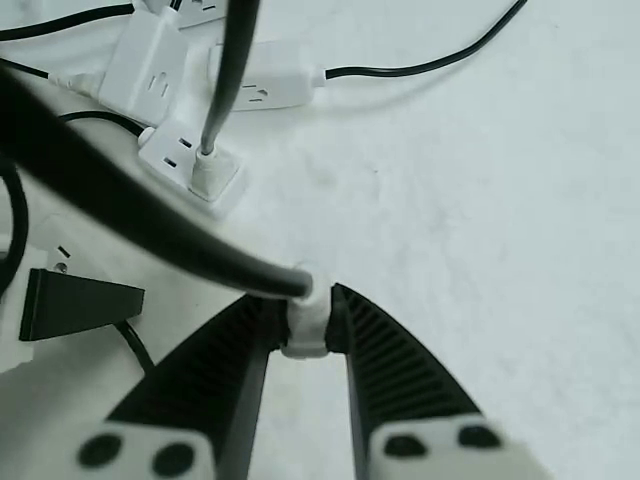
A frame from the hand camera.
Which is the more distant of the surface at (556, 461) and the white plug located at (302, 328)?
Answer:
The surface at (556, 461).
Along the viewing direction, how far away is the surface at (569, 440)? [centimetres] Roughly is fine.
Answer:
20 cm.
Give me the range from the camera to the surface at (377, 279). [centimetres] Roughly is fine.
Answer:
22 cm.
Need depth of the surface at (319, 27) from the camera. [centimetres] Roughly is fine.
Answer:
25 cm.
